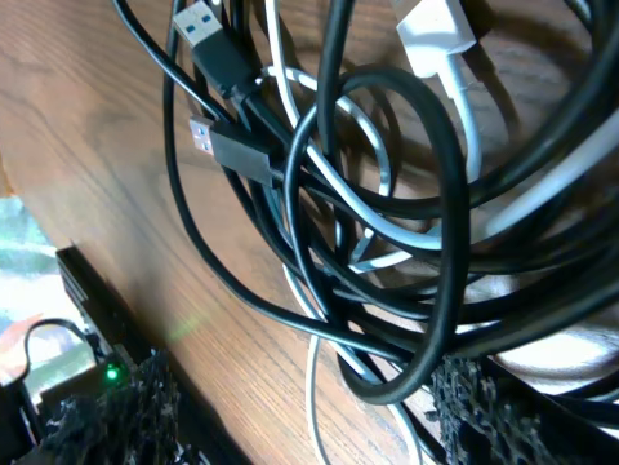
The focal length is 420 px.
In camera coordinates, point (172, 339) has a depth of 30.7 cm.
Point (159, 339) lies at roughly 32.8 cm from the camera.
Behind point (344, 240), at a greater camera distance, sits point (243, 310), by 8.1 cm.
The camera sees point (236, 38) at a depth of 13.0 cm.
